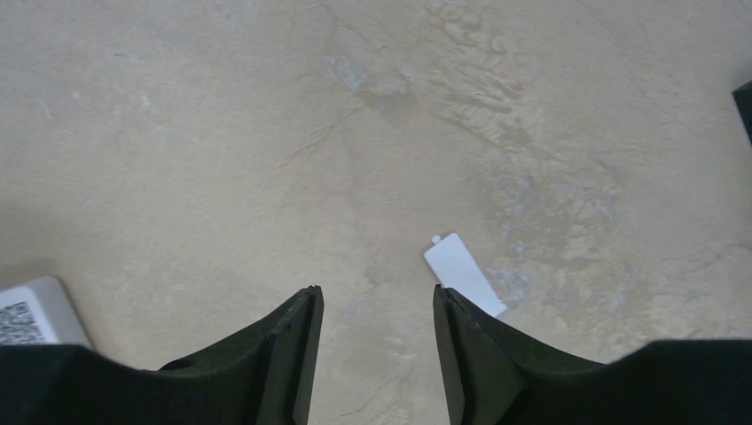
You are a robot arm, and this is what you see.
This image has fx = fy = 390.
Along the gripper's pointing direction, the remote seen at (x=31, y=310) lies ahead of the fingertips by 10 mm.
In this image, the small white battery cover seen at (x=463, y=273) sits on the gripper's right.
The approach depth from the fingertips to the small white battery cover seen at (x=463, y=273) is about 53 mm.
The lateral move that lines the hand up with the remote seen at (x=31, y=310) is 165 mm left.
